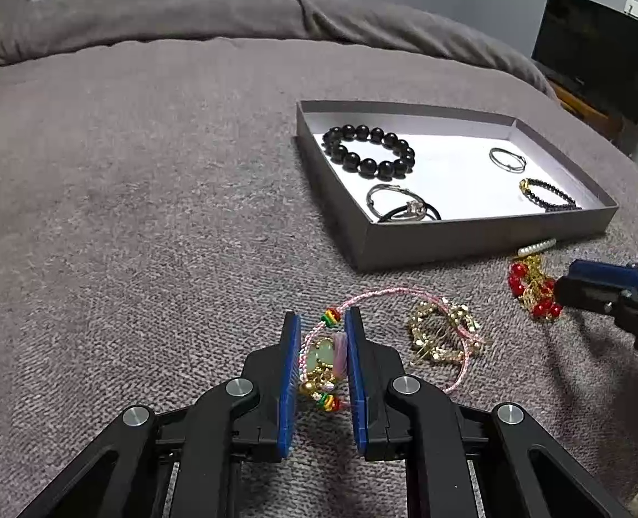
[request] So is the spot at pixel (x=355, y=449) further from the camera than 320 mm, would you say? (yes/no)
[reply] No
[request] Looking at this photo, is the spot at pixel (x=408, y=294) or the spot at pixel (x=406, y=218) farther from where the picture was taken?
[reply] spot at pixel (x=406, y=218)
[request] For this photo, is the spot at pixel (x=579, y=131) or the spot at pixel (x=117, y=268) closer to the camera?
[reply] spot at pixel (x=117, y=268)
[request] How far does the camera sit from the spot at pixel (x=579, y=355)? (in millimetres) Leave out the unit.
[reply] 180
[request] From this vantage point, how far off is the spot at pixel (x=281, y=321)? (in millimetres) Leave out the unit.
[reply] 168
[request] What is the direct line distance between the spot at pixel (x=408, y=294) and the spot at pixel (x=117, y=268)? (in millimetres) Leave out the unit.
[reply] 171
